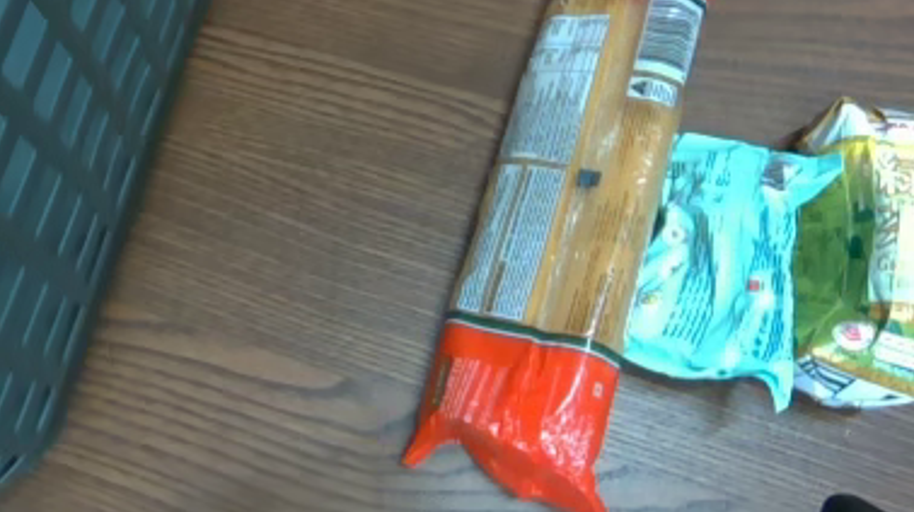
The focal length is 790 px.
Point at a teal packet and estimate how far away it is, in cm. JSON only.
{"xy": [707, 329], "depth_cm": 33.6}
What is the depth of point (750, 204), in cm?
34.0
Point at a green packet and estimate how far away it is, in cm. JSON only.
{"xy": [864, 361], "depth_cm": 31.3}
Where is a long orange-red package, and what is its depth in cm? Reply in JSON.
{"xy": [525, 370], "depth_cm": 32.6}
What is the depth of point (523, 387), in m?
0.324
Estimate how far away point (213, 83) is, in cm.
42.2
